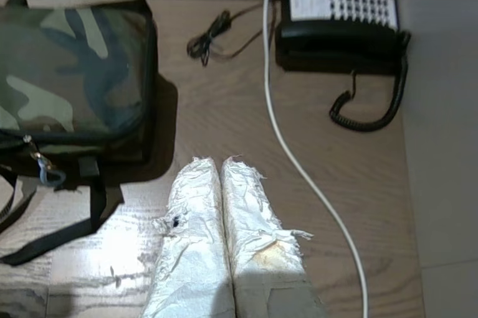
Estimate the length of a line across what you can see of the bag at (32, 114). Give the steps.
True size ≈ 38.4 cm
Edge pixels: (26, 261), (37, 9)
Apparent size = √((37 - 26)² + (261 - 9)²) = 252 px
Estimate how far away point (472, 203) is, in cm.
53.9
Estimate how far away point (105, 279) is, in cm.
65.0
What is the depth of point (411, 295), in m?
0.655
